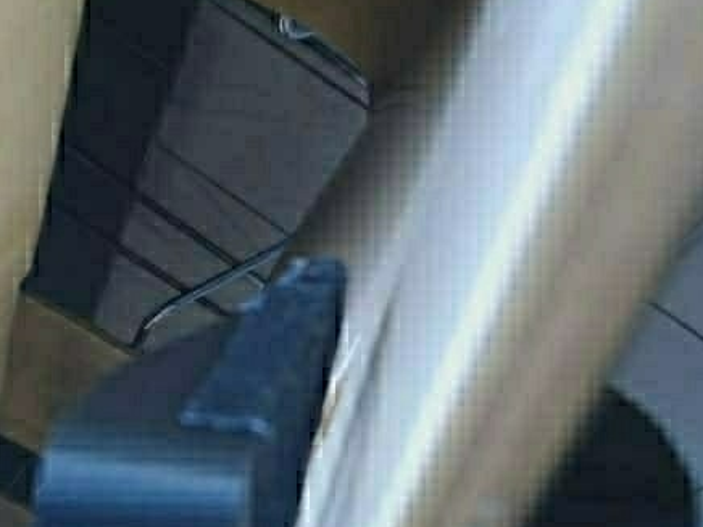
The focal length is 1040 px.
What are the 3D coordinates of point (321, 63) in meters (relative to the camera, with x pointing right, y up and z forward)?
(-0.029, 0.192, 0.993)

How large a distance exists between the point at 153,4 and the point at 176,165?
214 mm

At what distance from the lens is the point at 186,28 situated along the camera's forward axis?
103.1 centimetres

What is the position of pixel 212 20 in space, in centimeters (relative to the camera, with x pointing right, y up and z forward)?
(-13.6, 23.9, 101.0)

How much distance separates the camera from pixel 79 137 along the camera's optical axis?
1224mm

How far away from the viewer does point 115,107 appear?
1.16 m

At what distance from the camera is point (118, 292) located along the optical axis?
4.692 feet

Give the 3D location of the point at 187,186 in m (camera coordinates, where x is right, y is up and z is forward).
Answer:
(-0.191, 0.090, 1.203)

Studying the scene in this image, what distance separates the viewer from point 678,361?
3.625ft

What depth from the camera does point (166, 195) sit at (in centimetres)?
123.3

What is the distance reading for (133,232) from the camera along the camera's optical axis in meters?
1.31

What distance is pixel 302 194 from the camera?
1144 millimetres

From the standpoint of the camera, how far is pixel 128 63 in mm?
1098

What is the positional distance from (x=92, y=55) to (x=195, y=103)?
0.13m

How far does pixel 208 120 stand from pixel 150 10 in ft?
0.44
